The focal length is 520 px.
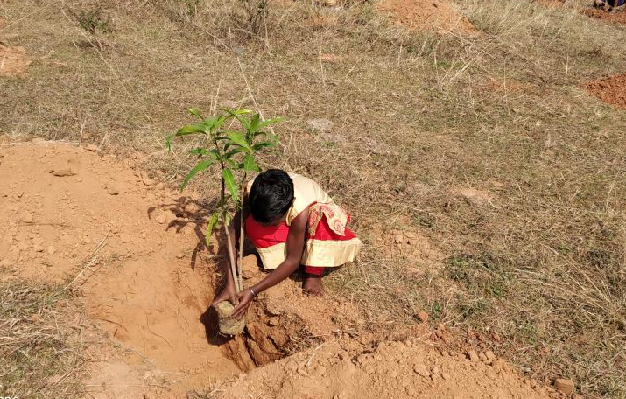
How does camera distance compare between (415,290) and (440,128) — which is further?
(440,128)

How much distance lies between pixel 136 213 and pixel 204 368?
2.97ft

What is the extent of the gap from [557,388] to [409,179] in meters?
1.58

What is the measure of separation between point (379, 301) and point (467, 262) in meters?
0.57

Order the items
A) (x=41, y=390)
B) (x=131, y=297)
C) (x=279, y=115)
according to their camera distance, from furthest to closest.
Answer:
(x=279, y=115), (x=131, y=297), (x=41, y=390)

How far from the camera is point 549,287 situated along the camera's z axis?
2.55 meters

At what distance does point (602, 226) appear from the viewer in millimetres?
3012

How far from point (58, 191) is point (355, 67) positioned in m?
3.08

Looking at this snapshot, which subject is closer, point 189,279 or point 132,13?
point 189,279

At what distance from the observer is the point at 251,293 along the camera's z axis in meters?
2.30

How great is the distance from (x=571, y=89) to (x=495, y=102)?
94 cm

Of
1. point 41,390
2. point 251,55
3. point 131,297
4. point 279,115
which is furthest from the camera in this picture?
point 251,55

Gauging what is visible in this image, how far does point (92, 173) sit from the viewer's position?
2.81 m

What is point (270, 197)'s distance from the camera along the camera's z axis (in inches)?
81.5

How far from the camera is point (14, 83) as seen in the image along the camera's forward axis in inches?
160

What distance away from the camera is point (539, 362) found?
2.18m

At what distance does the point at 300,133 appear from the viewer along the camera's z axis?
3.75 meters

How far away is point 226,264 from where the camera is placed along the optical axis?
7.99ft

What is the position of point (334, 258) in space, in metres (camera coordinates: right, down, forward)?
(0.10, 0.27, 2.42)

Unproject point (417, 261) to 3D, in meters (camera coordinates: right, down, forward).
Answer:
(0.54, 0.32, 2.70)

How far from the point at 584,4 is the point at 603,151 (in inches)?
241

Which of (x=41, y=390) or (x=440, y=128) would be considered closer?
(x=41, y=390)

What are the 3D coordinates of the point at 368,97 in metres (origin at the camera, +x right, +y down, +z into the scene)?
(0.46, -0.86, 4.40)
